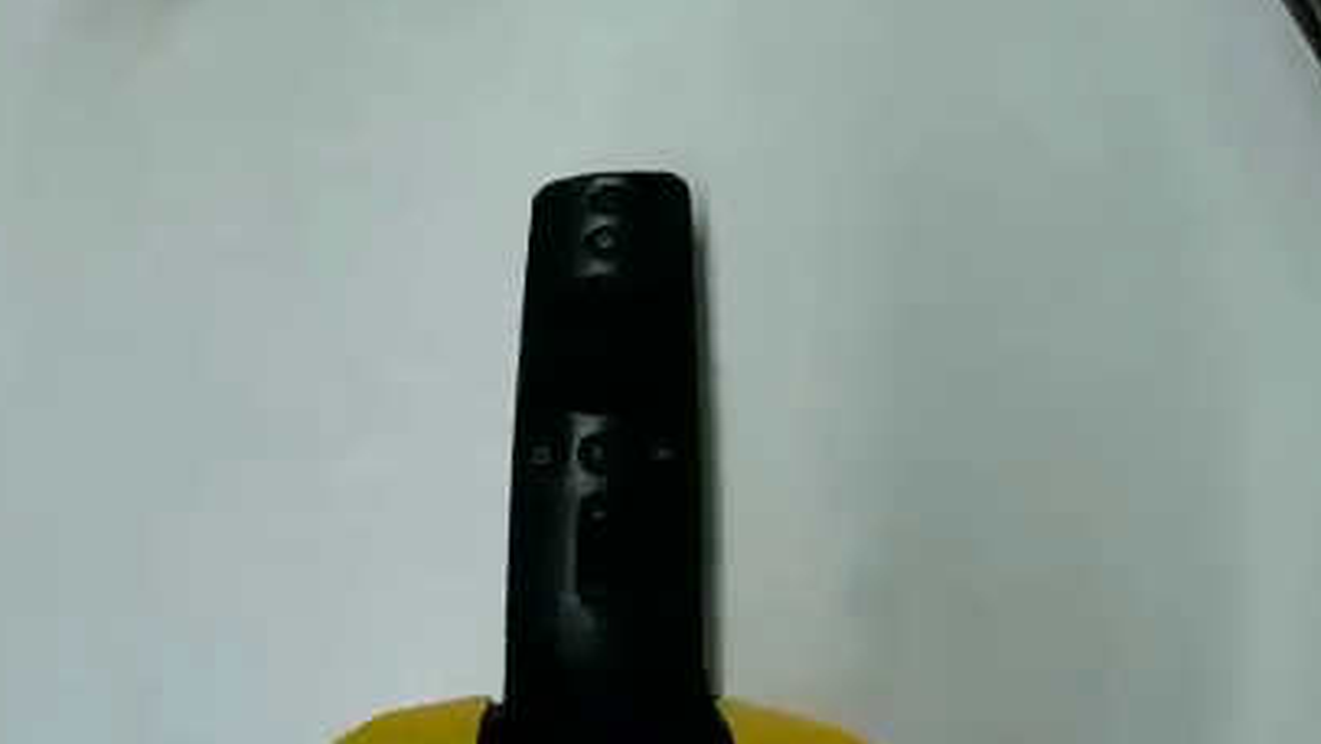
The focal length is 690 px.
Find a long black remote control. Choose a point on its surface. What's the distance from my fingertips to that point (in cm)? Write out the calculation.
Where the fingertips would meet: pixel (603, 628), depth ≈ 12.4 cm
Long black remote control: pixel (605, 709), depth ≈ 10.4 cm
Forward = object depth - fingertip depth = 10.4 - 12.4 = -2.0 cm
Right of the fingertips ≈ 0.1 cm
Down from the fingertips ≈ 0.7 cm
Total distance = √(forward² + right² + down²) = √((-2.0)² + 0.1² + 0.7²) = 2.1 cm
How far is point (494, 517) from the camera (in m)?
0.142
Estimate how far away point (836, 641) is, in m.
0.124
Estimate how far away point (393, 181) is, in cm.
18.0
